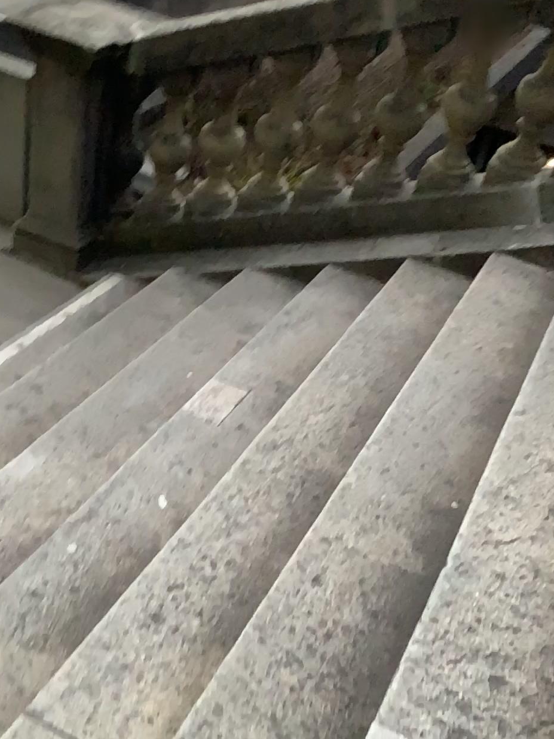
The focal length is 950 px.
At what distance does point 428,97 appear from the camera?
3.78 meters

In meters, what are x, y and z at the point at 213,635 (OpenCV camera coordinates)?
(-0.14, 0.59, 2.09)

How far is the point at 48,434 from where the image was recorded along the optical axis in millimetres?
3064

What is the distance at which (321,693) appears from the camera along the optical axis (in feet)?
5.97

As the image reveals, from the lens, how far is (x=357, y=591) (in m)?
2.07

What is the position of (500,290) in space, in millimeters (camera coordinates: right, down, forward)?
(801, -282, 3402)

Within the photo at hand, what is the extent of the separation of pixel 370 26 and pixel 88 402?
1842 millimetres

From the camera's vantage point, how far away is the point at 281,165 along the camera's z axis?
418 cm

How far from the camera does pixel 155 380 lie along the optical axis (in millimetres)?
3339

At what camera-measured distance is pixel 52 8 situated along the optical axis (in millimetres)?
3974

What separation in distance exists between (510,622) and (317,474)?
32.3 inches

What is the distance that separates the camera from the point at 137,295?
417 cm

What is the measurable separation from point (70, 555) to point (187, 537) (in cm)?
33

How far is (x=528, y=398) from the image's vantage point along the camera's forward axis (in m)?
2.57

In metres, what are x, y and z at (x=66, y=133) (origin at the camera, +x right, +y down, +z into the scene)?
(-0.95, -1.07, 4.28)

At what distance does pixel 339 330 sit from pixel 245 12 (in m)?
1.42

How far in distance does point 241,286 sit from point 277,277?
0.54 ft
